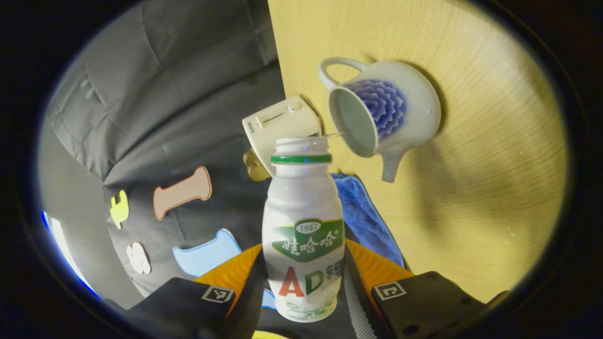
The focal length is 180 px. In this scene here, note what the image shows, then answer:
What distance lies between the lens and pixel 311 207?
0.324 ft

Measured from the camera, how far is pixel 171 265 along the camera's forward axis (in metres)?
0.464

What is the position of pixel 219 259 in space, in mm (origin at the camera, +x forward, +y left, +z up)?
(480, 274, -346)

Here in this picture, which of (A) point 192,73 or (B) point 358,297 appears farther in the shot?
(A) point 192,73

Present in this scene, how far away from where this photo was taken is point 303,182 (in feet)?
0.338

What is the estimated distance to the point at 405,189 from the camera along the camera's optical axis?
219 mm

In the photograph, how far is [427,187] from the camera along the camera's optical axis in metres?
0.173

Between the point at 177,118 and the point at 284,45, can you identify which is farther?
the point at 177,118

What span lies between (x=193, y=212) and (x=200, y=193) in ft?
0.277

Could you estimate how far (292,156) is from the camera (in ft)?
0.332

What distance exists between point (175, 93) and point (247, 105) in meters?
0.313

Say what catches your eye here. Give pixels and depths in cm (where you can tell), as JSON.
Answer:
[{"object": "wooden counter", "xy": [476, 185]}, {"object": "water bottle", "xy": [303, 230]}, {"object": "white toaster", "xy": [279, 125], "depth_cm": 38.9}, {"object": "blue cloth", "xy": [362, 216], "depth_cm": 36.1}]

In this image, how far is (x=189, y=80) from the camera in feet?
1.660

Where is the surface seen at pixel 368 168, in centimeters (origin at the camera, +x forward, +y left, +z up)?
(30.1, -12.0, 0.1)

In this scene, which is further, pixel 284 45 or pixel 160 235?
pixel 160 235

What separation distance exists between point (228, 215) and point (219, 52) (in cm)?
68.6

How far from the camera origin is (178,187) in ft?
1.901

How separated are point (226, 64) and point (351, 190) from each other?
65.7 cm
